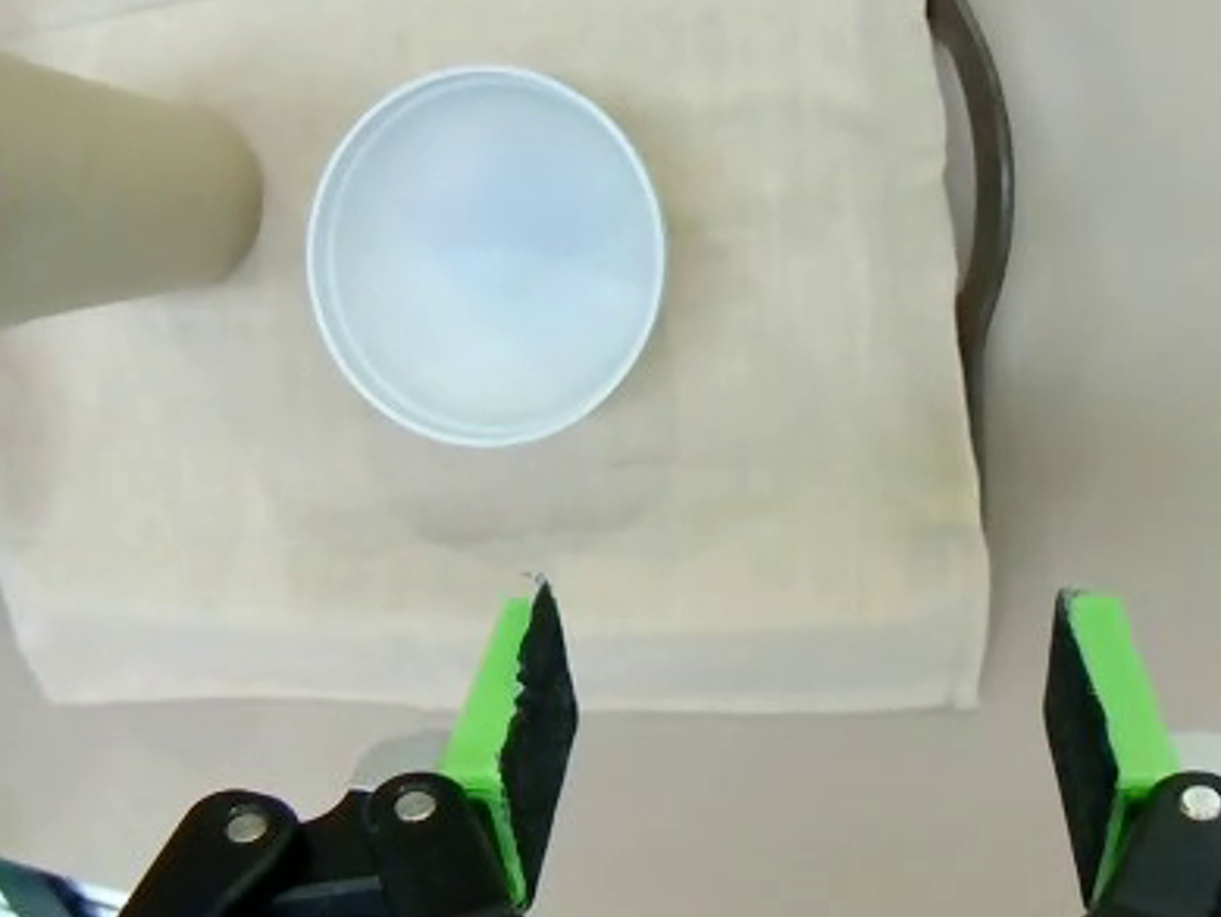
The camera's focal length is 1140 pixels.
Would you mind estimating how wide the bowl is in centimetres? No need to be exact.
12 cm
Where along the depth axis is the bowl, counting from the camera in centimetres? No need to be exact.
37 cm
